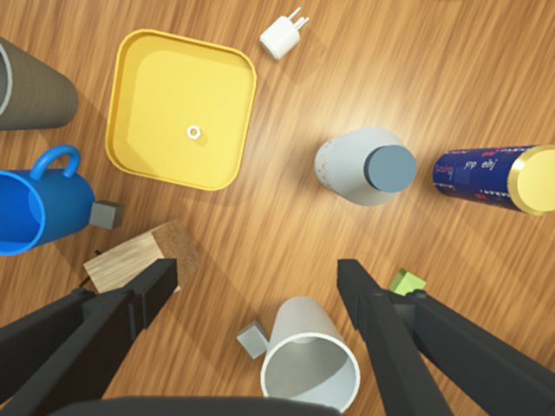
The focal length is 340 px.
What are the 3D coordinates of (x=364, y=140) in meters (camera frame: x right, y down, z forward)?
(0.062, -0.048, 0.241)

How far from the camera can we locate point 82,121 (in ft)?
1.221

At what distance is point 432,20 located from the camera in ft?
1.170

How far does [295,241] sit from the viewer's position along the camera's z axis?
39.1cm

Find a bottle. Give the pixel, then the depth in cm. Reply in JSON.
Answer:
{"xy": [376, 169], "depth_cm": 21.0}

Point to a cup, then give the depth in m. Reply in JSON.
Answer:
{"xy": [309, 358], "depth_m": 0.379}

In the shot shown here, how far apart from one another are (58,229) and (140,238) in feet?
0.311

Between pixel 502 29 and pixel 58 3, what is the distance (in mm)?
472

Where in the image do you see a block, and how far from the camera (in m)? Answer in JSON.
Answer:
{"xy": [143, 254], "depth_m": 0.304}

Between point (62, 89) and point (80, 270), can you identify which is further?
point (80, 270)

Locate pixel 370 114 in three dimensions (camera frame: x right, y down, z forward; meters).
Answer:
(0.103, -0.103, 0.370)

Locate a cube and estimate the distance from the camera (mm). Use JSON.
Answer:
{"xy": [107, 214], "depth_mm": 362}

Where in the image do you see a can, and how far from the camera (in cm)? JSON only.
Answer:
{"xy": [500, 177], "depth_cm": 26.0}

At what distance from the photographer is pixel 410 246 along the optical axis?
0.392 m

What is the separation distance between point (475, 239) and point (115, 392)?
47.5 centimetres

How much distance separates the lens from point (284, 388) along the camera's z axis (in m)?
0.328

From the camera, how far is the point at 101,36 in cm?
35.9

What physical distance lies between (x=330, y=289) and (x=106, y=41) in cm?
37.3

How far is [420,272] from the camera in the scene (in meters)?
0.396

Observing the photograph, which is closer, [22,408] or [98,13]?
[22,408]

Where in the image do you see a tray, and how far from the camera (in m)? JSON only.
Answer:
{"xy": [177, 100], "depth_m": 0.366}

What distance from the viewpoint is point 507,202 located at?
0.261 m

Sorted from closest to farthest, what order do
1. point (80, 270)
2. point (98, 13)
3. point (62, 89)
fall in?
point (62, 89) < point (98, 13) < point (80, 270)
